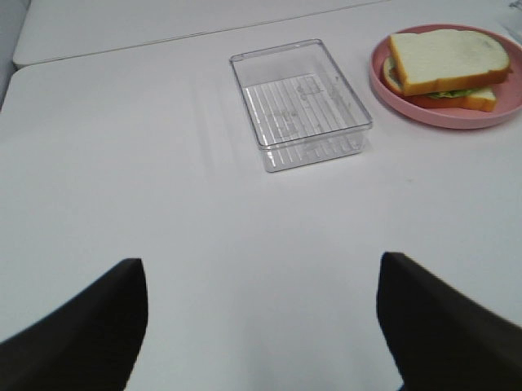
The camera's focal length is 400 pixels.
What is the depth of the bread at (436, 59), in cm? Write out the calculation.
Physical size ~ 13.3 cm
Edge pixels: (396, 65), (505, 51)
Size in pixels = sqrt((505 - 396)**2 + (65 - 51)**2) = 110 px
Distance = focal length * physical size / size in pixels = 400 * 13.3 / 110 = 48.4 cm
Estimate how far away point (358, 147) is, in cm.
47.7
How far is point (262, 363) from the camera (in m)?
0.34
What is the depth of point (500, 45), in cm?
51.4
